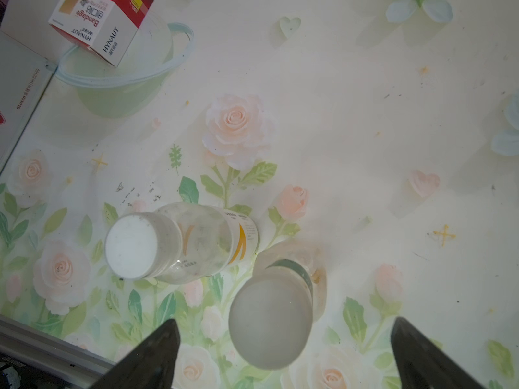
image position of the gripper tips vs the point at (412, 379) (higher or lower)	Higher.
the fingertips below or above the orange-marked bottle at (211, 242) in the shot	Below.
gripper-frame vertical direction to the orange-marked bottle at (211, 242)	Down.
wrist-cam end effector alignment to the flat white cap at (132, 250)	Left by 9.6 cm / up by 0.3 cm.
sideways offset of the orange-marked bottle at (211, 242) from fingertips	Left by 6.3 cm.
